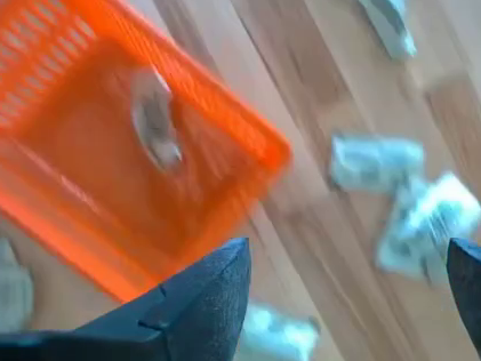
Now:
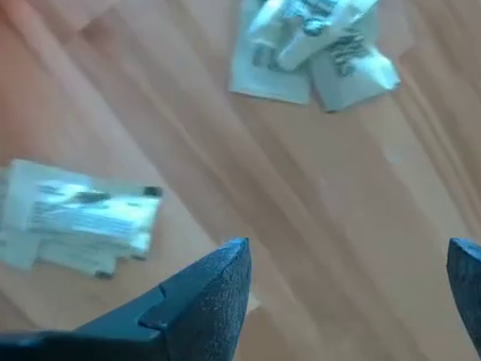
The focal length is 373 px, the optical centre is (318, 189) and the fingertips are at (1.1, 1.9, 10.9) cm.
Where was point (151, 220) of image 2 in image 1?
[312, 348]
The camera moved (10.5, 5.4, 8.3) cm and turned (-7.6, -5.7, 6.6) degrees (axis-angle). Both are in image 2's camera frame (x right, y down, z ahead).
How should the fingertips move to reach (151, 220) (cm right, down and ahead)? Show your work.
In image 1: (312, 348)
Lens distortion: small
Corrected for the turn = (312, 348) rotated by (7.6, 5.7, -6.6) degrees = (363, 291)
Disparity in x = 363 − 151 = 212 px
Pixels from centre = 363 − 318 = 45 px
Depth = (focal length × move right − pixels from centre × move ahead) / disparity = (373 × 10.5 − 45 × 8.3) / 212 = (3916.5 − 373.5) / 212 = 3543 / 212 = 16.7 cm
Right of the camera = (x − centre x) × depth / focal length = (151 − 318) × 16.7 / 373 = -7.5 cm
Down from the camera = (y − centre y) × depth / focal length = (220 − 189) × 16.7 / 373 = 1.4 cm
From the fingertips = (right, down, depth) − fingertips = (-7.5, 1.4, 16.7) − (1.1, 1.9, 10.9) = (-8.6, -0.5, 5.8) cm
Would the fingertips close on that exact spot? no
